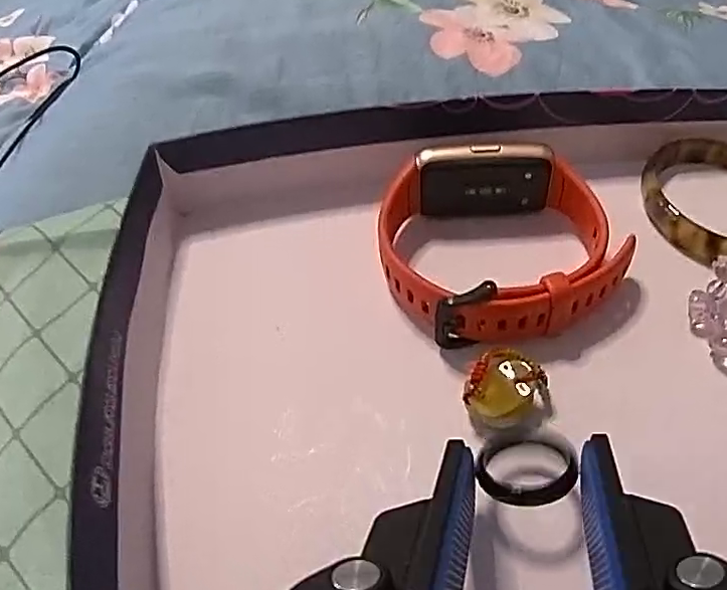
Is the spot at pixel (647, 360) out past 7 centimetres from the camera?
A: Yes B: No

A

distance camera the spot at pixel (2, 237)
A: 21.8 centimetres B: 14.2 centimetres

A

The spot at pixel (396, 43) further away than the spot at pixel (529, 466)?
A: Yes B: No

A

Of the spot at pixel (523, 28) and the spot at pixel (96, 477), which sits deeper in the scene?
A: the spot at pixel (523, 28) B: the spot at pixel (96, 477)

A

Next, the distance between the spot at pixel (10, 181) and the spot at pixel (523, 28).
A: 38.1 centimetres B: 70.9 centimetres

A

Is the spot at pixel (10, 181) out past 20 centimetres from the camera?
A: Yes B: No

A

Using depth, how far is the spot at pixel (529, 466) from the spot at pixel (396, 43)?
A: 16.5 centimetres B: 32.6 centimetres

B

